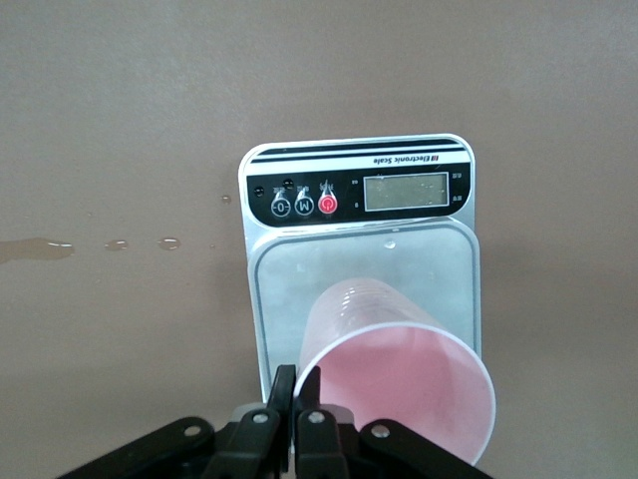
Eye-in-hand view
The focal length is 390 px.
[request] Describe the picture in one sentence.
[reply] A black gripper holds a tilted cup with a pink inside over an electronic scale on a brownish-grey surface with a few wet spots.
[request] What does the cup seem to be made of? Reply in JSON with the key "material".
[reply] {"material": "plastic"}
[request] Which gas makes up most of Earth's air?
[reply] Nitrogen
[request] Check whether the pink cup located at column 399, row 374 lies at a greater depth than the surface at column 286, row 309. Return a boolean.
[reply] False
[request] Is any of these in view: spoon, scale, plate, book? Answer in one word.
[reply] Scale
